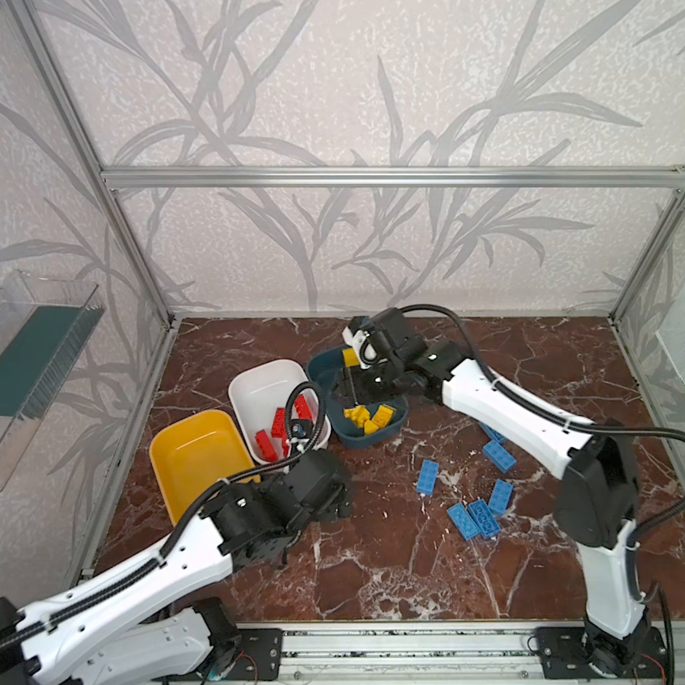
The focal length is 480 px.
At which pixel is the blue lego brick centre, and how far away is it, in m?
(430, 469), 0.940 m
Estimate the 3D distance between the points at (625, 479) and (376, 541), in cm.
48.0
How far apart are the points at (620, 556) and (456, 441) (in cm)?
45.8
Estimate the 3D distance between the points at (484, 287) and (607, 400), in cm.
39.3
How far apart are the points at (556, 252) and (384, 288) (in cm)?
42.5
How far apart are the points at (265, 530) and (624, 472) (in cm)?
40.2
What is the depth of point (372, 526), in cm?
89.1
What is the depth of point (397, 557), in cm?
85.3
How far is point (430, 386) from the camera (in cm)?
63.0
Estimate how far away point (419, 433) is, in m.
1.014
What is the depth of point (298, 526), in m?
0.574
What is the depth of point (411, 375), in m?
0.641
